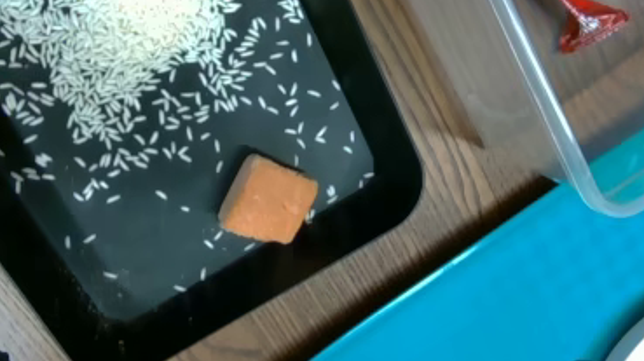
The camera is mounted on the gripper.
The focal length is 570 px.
I need the width of the orange cube near (273, 194). Report lengths in inches. -> 1.5 inches
Checking: how far is the black tray near (137, 292) from my camera right now, in inches? -> 11.6 inches
